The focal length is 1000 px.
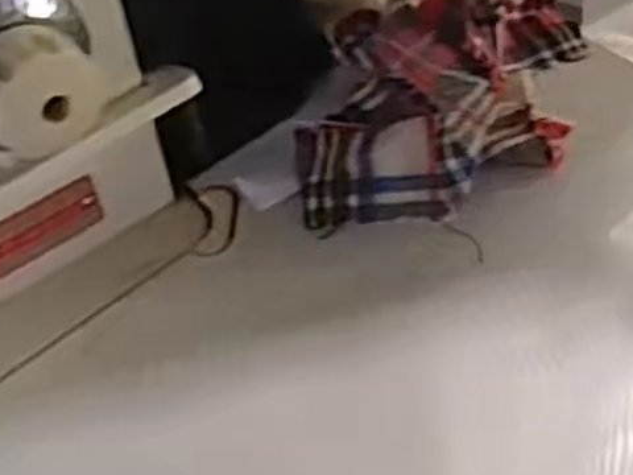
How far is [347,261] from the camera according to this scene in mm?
435

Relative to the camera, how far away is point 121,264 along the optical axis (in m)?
0.452

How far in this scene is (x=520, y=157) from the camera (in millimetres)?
450

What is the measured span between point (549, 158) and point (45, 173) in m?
0.217

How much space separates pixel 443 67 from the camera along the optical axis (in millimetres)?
402

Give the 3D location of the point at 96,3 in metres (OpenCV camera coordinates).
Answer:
(-0.082, -0.089, 0.387)

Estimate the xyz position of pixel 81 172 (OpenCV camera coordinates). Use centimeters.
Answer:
(-9.6, -2.8, 43.1)

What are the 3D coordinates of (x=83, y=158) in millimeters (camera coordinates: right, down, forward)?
(-95, -33, 429)

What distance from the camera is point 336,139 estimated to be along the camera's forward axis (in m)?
0.448

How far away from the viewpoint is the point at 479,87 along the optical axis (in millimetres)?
406

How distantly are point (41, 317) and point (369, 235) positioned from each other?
143 millimetres

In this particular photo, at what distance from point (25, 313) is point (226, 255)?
8.6 centimetres

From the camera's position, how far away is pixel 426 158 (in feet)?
1.429

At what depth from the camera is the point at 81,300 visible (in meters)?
0.444

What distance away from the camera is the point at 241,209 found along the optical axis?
0.462m
